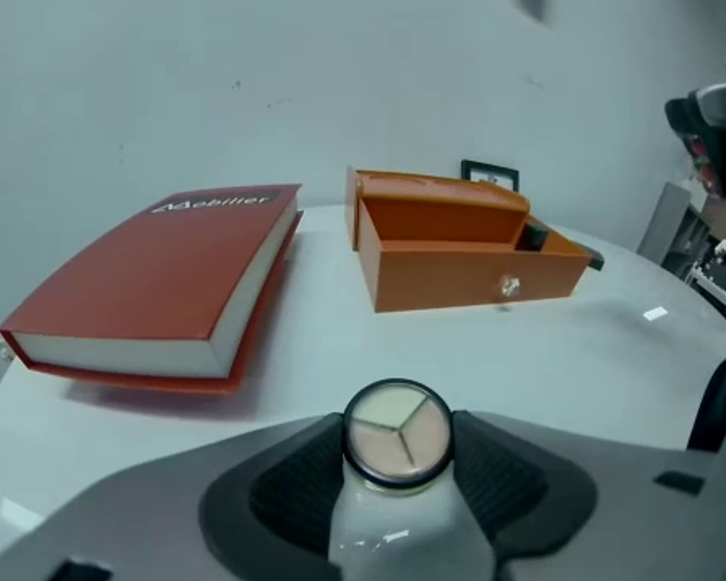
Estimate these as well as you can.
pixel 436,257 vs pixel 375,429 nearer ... Pixel 375,429
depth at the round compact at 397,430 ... 92 mm
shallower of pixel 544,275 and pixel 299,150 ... Pixel 544,275
